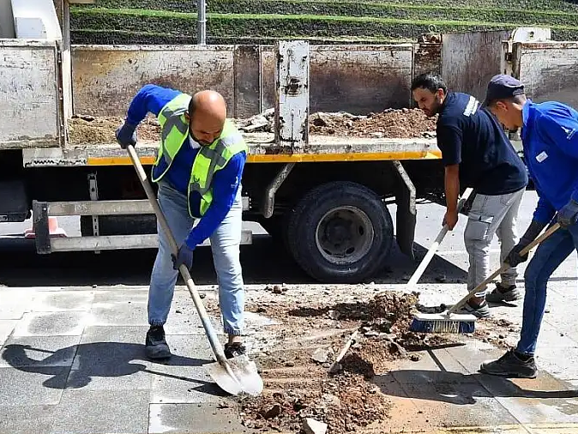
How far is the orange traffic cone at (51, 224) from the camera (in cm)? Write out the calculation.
Edge pixels: (23, 233), (65, 231)
True size ≈ 38.2 cm
Size in the image = √((65 − 23)² + (233 − 231)²) = 42 px
Focal length ≈ 900 px
Distance from the camera = focal length × true size / size in the image = 900 × 38.2 / 42 = 818.6 cm
